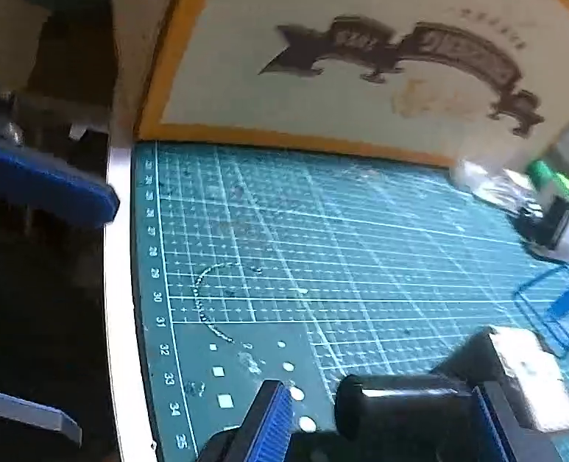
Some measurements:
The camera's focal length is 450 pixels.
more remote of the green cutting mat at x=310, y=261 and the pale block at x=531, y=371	The green cutting mat.
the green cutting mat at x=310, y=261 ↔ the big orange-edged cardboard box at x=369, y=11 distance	11.8 centimetres.
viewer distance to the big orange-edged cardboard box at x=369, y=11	19.2 centimetres.
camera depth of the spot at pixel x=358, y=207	23.6 centimetres.
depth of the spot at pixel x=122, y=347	13.5 centimetres.
